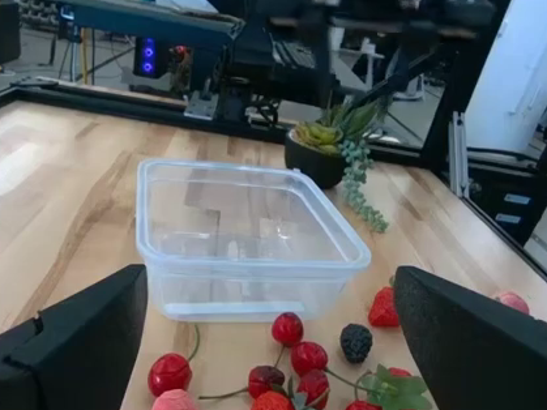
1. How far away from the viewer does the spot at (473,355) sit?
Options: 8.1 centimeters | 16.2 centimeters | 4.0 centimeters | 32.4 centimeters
8.1 centimeters
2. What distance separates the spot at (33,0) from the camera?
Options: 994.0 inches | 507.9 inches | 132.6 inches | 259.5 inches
132.6 inches
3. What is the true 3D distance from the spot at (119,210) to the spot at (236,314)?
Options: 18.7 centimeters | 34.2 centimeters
18.7 centimeters
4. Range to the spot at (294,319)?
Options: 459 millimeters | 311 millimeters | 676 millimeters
311 millimeters
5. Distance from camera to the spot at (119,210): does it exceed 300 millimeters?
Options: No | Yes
Yes
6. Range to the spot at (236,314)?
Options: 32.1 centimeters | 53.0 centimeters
32.1 centimeters
